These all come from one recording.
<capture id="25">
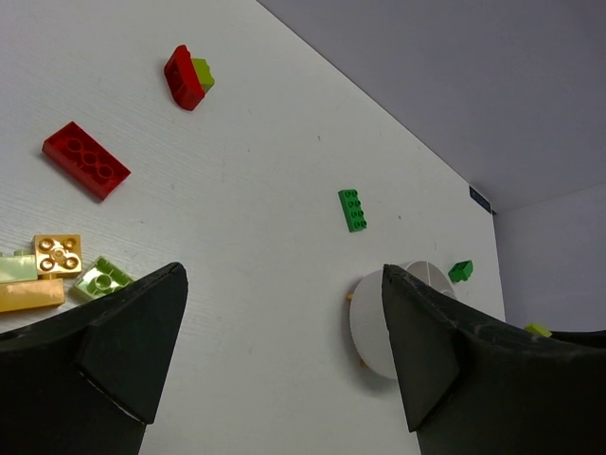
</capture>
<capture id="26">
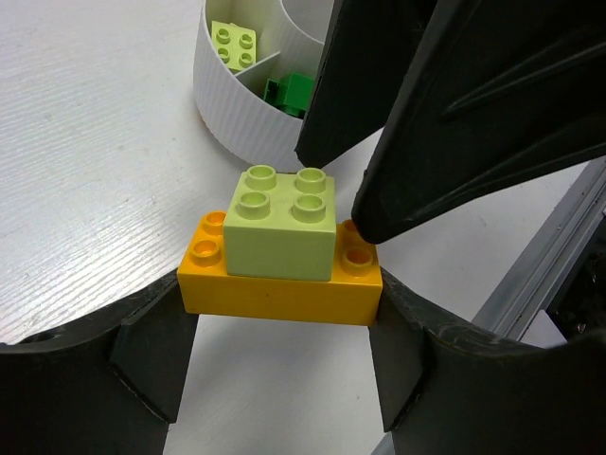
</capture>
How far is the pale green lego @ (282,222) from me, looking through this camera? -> 4.0 inches
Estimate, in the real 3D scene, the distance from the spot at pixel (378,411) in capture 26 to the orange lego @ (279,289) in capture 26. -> 9.1 inches
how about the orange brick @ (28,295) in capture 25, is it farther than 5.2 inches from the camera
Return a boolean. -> true
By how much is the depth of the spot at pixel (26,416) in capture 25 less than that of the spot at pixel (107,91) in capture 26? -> 9.1 inches
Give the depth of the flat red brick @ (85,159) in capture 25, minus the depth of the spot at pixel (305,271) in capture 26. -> 8.5 inches
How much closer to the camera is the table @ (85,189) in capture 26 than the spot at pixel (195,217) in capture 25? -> 5.1 inches
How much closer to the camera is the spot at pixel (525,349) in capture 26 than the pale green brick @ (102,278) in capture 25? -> 9.5 inches
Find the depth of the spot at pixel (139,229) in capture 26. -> 10.7 inches
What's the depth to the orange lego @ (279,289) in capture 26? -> 4.5 inches
